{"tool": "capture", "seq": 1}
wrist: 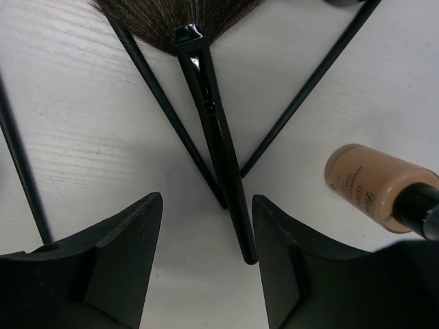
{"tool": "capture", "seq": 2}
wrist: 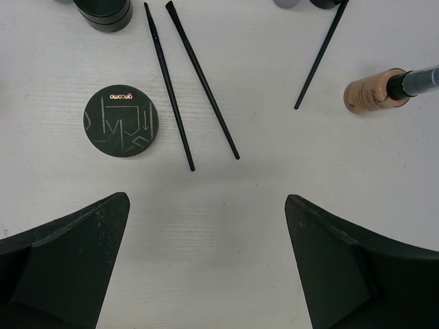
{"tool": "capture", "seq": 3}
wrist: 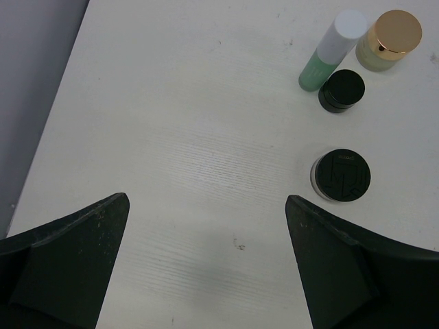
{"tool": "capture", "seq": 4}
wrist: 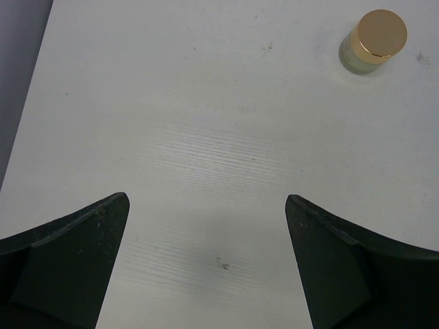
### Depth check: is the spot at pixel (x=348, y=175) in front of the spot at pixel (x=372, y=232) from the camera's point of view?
No

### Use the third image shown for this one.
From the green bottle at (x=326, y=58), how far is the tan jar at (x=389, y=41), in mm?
102

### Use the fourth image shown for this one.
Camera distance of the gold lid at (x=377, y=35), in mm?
288

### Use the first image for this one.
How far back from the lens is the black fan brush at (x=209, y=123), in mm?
145

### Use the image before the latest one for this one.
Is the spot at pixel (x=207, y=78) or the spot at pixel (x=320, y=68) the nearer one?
spot at pixel (x=320, y=68)

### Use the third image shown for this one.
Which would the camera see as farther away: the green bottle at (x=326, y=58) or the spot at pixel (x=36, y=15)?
spot at pixel (x=36, y=15)

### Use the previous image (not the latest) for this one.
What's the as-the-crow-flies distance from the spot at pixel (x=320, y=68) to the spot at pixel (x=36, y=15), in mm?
348

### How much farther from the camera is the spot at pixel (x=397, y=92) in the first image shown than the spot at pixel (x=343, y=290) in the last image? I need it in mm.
83

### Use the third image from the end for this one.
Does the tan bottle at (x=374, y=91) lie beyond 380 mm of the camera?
No

